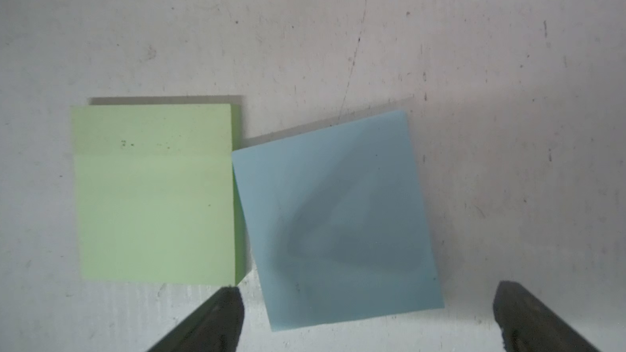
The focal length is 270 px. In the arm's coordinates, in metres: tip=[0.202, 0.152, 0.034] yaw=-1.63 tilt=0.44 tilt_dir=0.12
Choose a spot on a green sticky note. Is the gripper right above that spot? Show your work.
Green sticky note: pixel (161, 222)
Where the gripper would land: (361, 269)
Offset right in the picture ≈ -0.094 m
Offset up in the picture ≈ 0.013 m
Picture right, in the arm's axes = (cos(yaw), sin(yaw)) = (cos(-1.63), sin(-1.63)) = (-0.059, -0.998)
Picture up, in the arm's axes = (-sin(yaw), cos(yaw)) = (0.998, -0.059)
Move = offset right * picture right + offset up * picture up = -0.094 * (-0.059, -0.998) + 0.013 * (0.998, -0.059) = (0.019, 0.093) m
New position = tip + move = (0.202, 0.152) + (0.019, 0.093) = (0.221, 0.245) m
Length of the move = sqrt(0.019^2 + 0.093^2) = 0.095 m
Lined up (within 0.02 m)? 0.095 >= 0.02, so no
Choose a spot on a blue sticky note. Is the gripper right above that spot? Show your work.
Blue sticky note: pixel (330, 192)
Where the gripper would land: (361, 269)
Offset right in the picture ≈ -0.013 m
Offset up in the picture ≈ 0.029 m
Picture right, in the arm's axes = (cos(yaw), sin(yaw)) = (cos(-1.63), sin(-1.63)) = (-0.059, -0.998)
Picture up, in the arm's axes = (-sin(yaw), cos(yaw)) = (0.998, -0.059)
Move = offset right * picture right + offset up * picture up = -0.013 * (-0.059, -0.998) + 0.029 * (0.998, -0.059) = (0.030, 0.011) m
New position = tip + move = (0.202, 0.152) + (0.030, 0.011) = (0.232, 0.163) m
Length of the move = sqrt(0.030^2 + 0.011^2) = 0.032 m
Lined up (within 0.02 m)? 0.032 >= 0.02, so no
